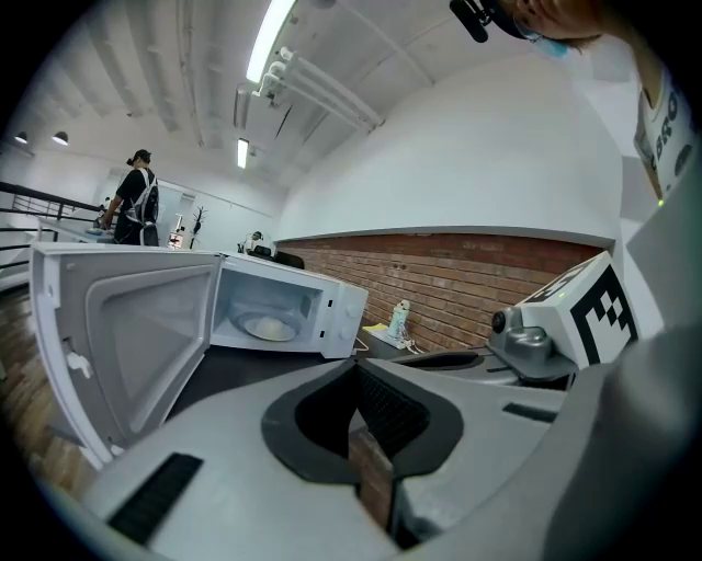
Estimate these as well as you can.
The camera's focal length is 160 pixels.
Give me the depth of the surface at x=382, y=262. 49.2 inches
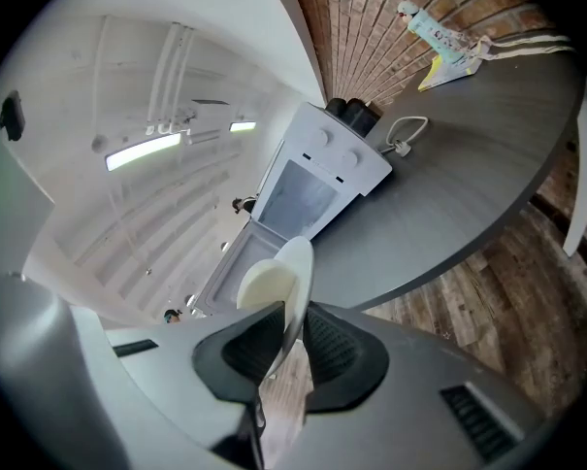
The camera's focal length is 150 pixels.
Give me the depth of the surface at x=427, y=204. 6.8 inches
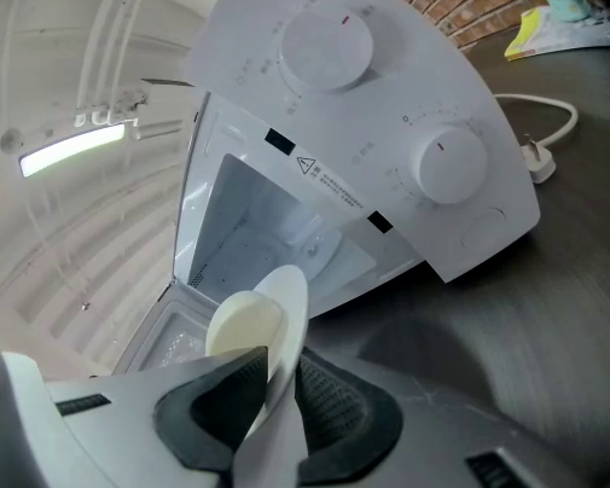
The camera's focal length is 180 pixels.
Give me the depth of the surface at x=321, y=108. 3.2 inches
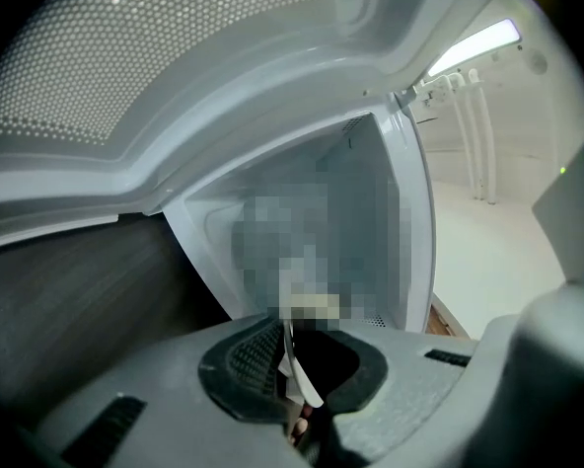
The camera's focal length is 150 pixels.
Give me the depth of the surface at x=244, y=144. 3.5 inches
